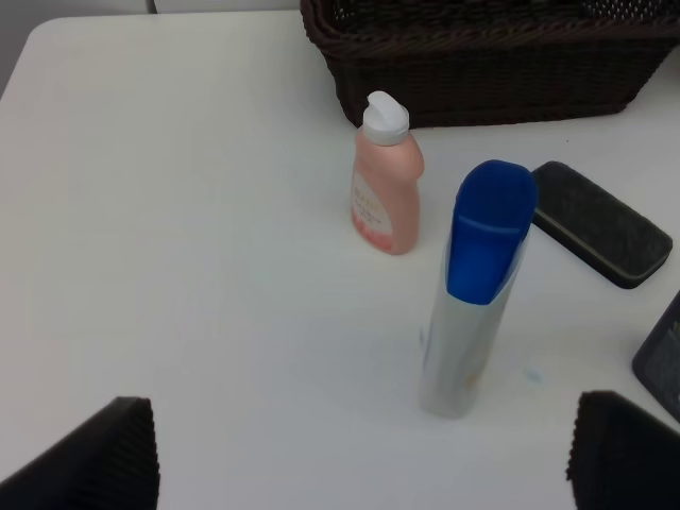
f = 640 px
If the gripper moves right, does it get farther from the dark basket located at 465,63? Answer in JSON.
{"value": false}
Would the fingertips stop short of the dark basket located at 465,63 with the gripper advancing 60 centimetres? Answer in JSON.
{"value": false}
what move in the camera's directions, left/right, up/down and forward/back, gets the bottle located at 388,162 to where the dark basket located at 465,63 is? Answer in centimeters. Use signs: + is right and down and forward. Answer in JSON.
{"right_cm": 5.7, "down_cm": -7.6, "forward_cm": 6.3}
